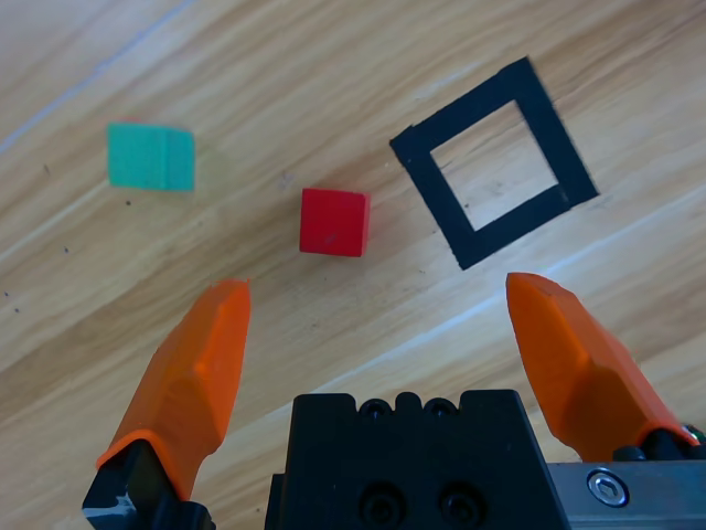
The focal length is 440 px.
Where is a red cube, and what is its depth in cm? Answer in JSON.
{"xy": [332, 220], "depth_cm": 26.9}
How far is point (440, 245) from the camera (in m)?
0.304
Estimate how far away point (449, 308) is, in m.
0.311
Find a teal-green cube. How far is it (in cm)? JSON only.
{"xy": [151, 156], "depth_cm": 27.6}
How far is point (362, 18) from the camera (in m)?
0.284
